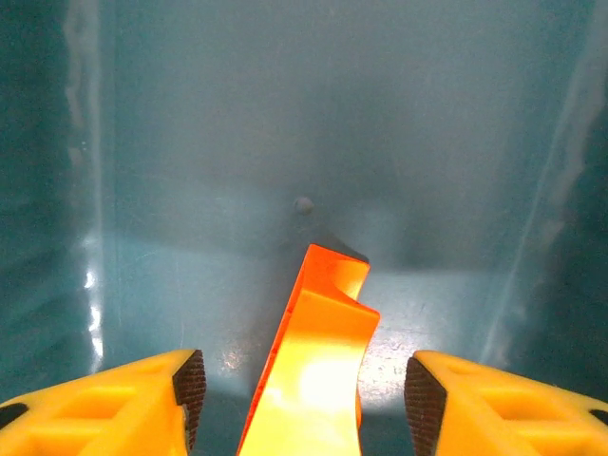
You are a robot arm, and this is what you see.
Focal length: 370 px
Question: does the tool need to go right to center on the teal container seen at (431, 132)
a) Yes b) No
Answer: a

Question: Is the teal container beyond where the jaws end up after a 0.54 in advance along their pointing direction?
a) No b) Yes
Answer: b

